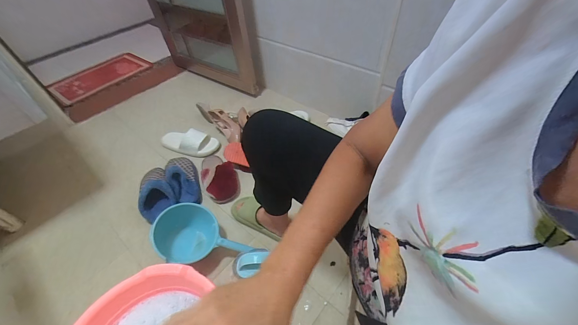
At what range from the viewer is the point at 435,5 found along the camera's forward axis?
2.214 feet

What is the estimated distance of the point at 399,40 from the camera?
764mm

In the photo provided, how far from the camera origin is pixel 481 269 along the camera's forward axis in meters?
0.170

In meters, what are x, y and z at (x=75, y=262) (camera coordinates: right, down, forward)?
(-0.711, 0.334, 0.817)

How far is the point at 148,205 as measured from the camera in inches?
34.20

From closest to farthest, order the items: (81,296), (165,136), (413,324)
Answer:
(413,324) < (81,296) < (165,136)

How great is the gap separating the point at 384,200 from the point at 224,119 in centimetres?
100.4

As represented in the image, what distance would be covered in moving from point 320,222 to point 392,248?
0.080 meters

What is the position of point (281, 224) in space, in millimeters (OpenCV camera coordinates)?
(-24, 188, 748)

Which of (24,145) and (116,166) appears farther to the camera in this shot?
(24,145)

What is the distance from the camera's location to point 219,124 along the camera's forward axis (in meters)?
1.172

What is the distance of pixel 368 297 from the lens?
1.023ft

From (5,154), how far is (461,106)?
179.0 centimetres

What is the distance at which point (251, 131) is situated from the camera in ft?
1.611

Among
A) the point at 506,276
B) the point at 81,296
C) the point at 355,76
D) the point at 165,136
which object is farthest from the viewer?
the point at 165,136

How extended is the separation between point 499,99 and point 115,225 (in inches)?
42.36

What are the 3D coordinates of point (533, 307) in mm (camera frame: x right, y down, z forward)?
(144, 85, 144)

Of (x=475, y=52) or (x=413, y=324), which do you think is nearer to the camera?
(x=475, y=52)

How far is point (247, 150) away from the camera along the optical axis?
505 mm

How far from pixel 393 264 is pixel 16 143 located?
67.24 inches

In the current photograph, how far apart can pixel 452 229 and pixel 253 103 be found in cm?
129.0

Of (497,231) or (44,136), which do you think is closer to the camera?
(497,231)

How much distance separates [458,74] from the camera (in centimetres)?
17.7
